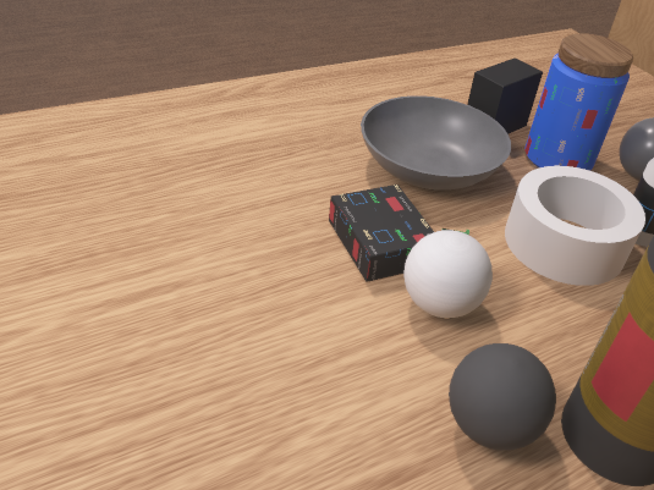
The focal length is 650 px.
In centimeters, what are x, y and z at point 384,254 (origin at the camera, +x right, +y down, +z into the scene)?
(4.6, 0.8, 50.8)

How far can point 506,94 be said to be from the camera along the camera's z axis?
2.191ft

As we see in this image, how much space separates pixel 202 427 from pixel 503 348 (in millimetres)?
195

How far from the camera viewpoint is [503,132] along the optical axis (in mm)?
640

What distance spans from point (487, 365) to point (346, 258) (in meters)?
0.189

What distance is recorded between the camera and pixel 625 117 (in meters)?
0.770

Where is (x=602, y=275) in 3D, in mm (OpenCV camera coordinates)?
(232, 26, 531)

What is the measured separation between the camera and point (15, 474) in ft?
1.256

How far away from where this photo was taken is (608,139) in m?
0.726

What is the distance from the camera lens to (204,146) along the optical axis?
656mm

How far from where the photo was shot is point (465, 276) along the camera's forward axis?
1.488ft

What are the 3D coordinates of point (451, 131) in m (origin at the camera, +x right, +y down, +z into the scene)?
(0.133, -0.121, 0.682)

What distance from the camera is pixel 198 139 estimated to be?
66.4 cm

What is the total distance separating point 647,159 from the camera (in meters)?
0.625
